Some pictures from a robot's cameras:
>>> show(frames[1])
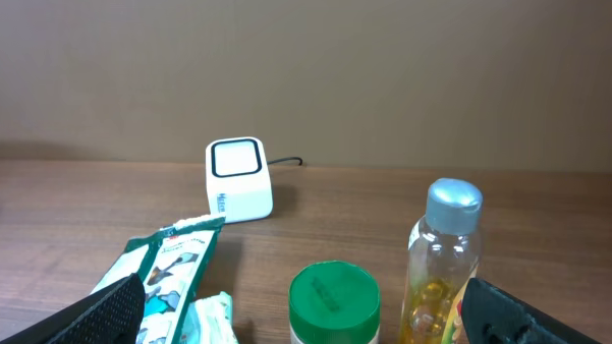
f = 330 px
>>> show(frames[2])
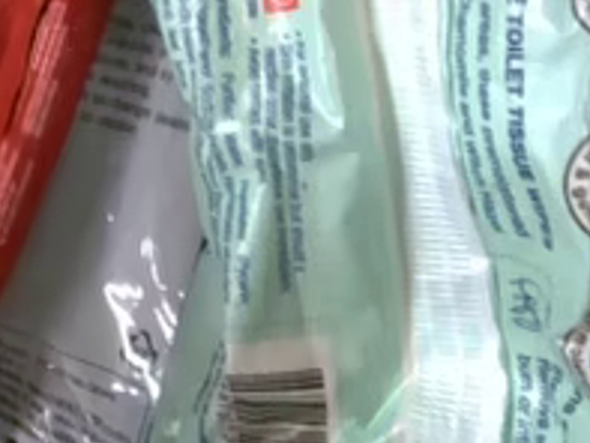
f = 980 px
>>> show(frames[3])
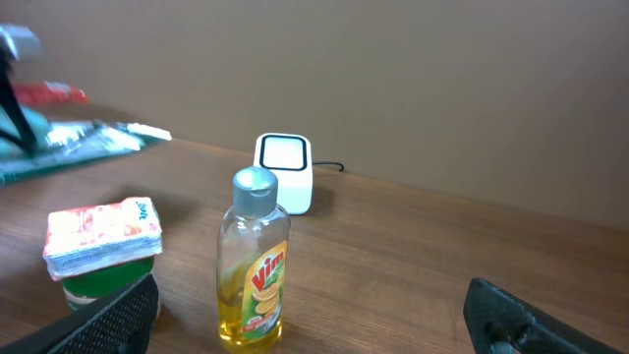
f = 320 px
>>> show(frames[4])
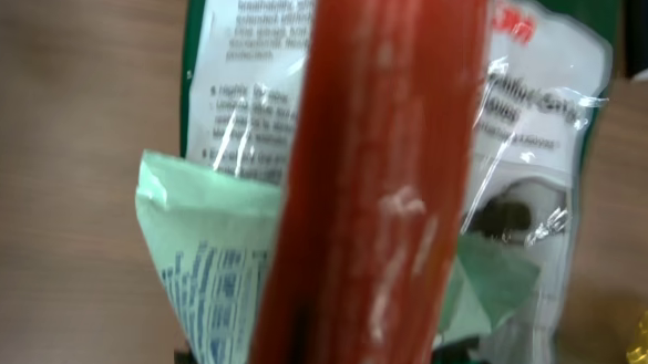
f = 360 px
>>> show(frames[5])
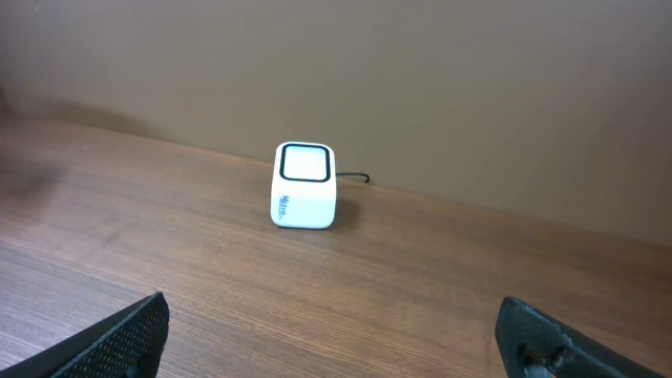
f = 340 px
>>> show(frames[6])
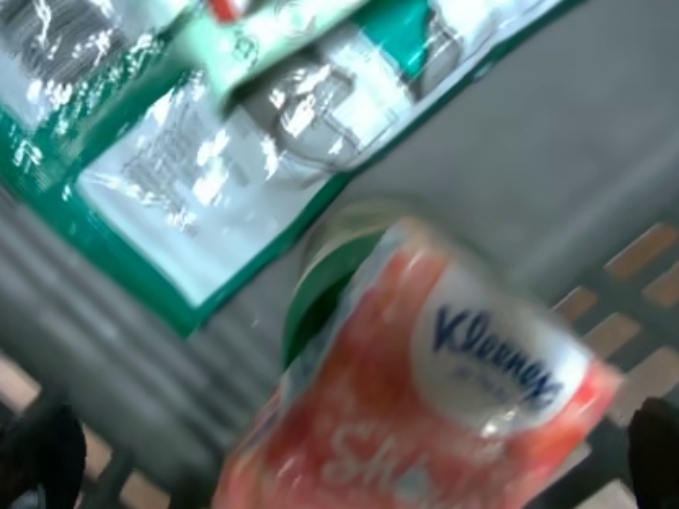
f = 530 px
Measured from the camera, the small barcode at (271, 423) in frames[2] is 12.5 cm away.
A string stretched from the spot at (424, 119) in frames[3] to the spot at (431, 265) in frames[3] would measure 26.8 cm.
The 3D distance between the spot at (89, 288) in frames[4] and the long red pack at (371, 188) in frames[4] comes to 17.3 cm.
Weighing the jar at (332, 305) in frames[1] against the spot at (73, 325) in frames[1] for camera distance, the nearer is the spot at (73, 325) in frames[1].
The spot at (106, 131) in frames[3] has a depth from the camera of 36.6 cm.
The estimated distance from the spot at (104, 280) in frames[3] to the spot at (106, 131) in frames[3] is 20.1 cm.
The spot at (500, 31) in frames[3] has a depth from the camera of 47.7 cm.
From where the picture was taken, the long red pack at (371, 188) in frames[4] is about 9.5 cm away.
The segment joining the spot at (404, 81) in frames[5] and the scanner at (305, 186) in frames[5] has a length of 24.6 cm.
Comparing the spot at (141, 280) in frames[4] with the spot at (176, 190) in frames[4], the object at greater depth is the spot at (141, 280) in frames[4].
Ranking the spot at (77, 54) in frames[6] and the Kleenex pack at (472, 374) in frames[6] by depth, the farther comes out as the spot at (77, 54) in frames[6].
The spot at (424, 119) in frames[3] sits 56.2 cm from the camera.
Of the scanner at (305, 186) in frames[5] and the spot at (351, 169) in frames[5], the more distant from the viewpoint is the spot at (351, 169) in frames[5].
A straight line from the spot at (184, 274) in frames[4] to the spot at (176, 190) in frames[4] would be 2.2 cm long.
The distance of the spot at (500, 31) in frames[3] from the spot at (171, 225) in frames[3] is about 55.4 cm.
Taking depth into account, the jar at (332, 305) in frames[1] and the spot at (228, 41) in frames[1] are 48.8 cm apart.
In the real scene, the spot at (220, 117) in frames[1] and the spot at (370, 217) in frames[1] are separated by 34.4 cm, point to point.
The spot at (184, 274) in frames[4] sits 9.0 cm from the camera.
